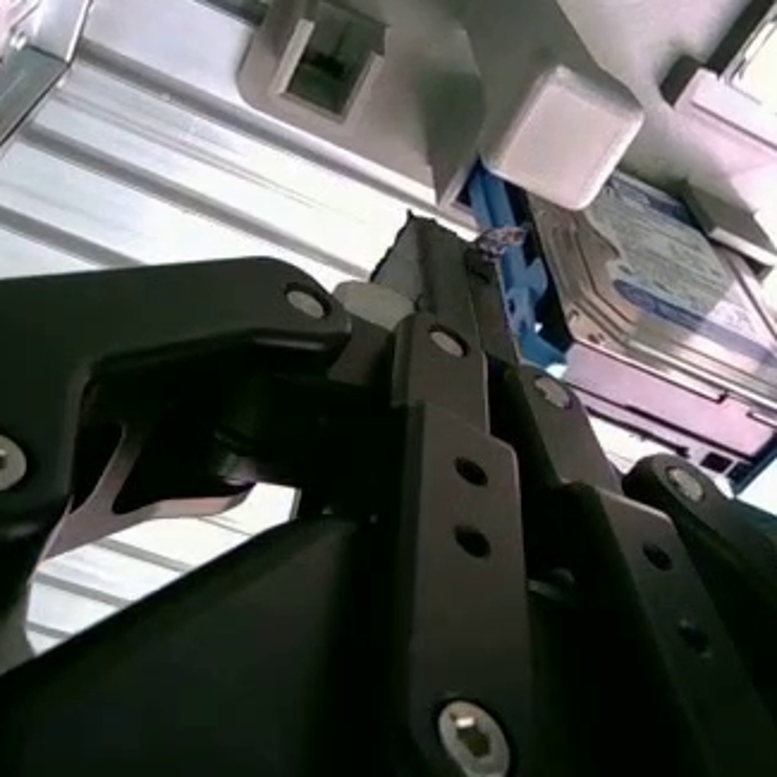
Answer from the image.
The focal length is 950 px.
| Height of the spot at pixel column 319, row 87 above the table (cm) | 3.2 |
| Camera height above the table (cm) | 34.3 |
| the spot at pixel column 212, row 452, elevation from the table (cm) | 26.0 |
